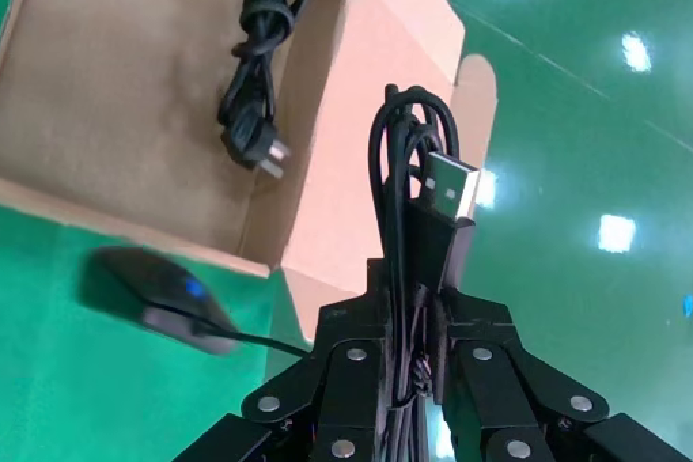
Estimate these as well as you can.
Work out how long the mouse is. (Unit: centimetres) A rough figure will do. Just the number. -> 10
Not the length, the width: how wide is the mouse, in centimetres? A rough figure will do. Just the number. -> 5
please estimate depth for the box
(Unit: centimetres) A rough figure will do. Just the number. -> 35
Depth of the mouse from the viewer, in centimetres? A rough figure will do. Just the number. -> 37
